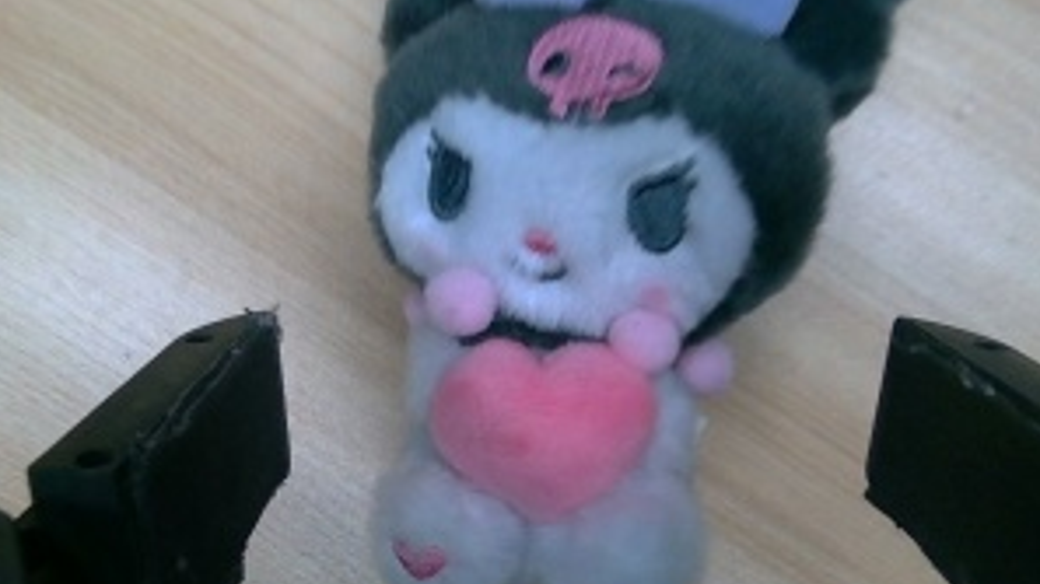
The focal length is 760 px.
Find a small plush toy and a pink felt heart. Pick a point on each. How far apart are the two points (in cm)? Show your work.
Small plush toy: at (635, 50), depth ≈ 10.7 cm
Pink felt heart: at (544, 421), depth ≈ 10.3 cm
Offset in the image plane ≈ 5.3 cm
Depth offset = 10.7 - 10.3 = 0.4 cm
Distance = sqrt(offset in the image plane^2 + depth offset^2) = sqrt(5.3^2 + 0.4^2) = 5.3 cm
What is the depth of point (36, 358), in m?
0.15
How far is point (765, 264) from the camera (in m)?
0.11
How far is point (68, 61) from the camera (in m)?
0.15
